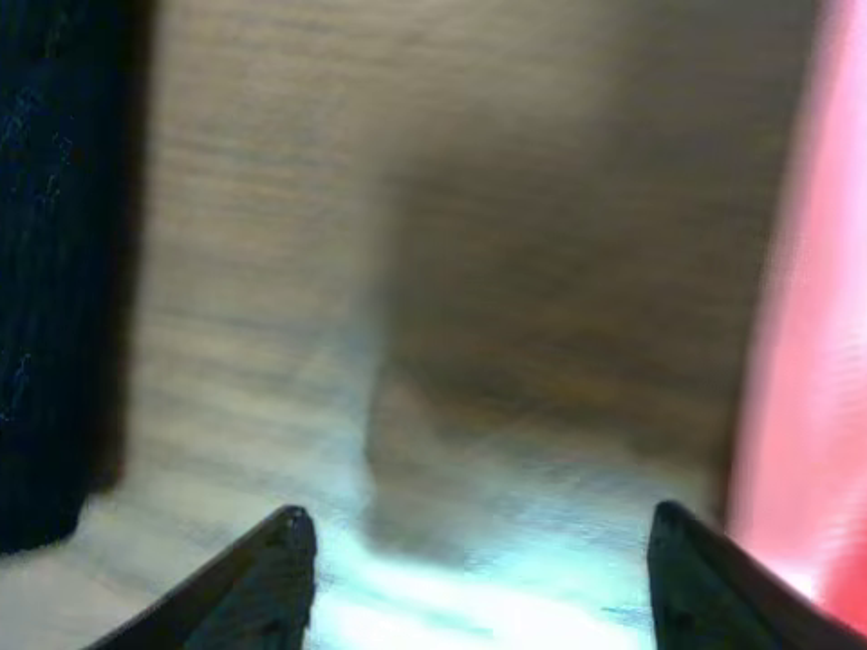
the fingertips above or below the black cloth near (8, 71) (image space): Below.
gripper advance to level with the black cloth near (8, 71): 5 cm.
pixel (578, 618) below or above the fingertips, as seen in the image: Below.
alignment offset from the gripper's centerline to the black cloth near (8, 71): Left: 9 cm and up: 7 cm.
